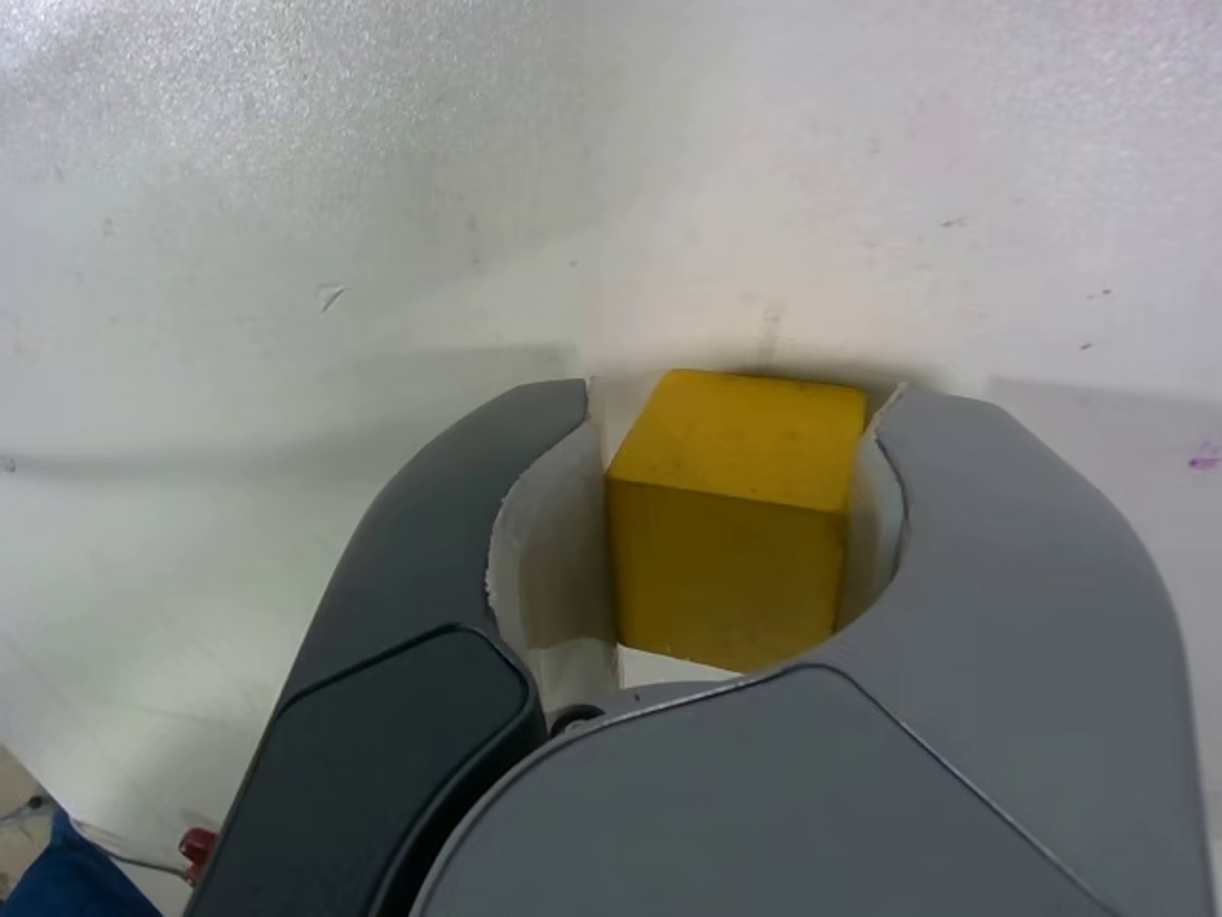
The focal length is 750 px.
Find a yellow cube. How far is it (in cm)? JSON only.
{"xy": [732, 469], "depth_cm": 11.3}
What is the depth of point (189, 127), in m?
0.155
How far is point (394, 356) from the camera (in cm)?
17.0
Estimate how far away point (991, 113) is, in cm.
10.8
